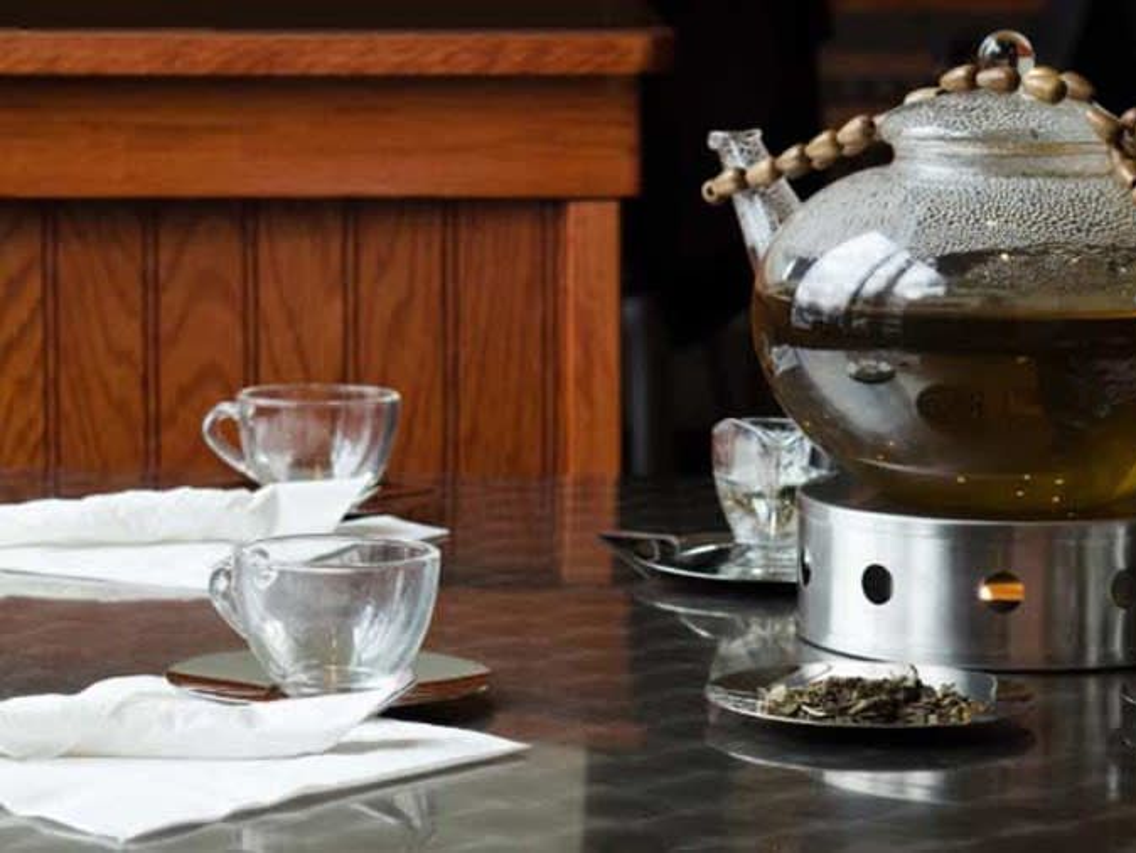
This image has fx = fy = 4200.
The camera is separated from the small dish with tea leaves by 1.69m.
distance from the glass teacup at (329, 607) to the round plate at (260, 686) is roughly 0.05m
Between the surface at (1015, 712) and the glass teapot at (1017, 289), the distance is 0.21m.
